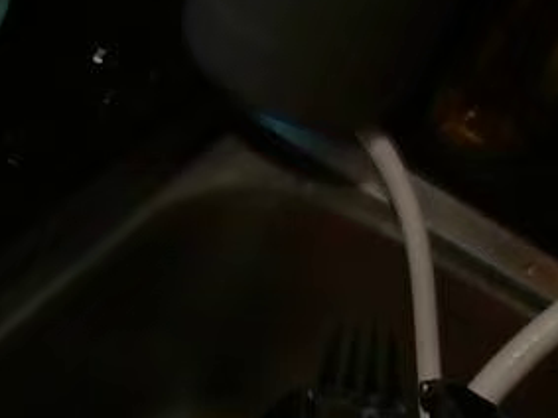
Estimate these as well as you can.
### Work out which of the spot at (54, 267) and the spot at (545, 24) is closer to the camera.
the spot at (54, 267)

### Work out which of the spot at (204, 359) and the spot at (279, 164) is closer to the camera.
the spot at (279, 164)

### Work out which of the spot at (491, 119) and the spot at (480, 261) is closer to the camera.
the spot at (480, 261)

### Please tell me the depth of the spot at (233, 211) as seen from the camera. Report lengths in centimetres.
32.5 cm

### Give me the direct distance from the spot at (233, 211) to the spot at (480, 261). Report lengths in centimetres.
9.9 cm

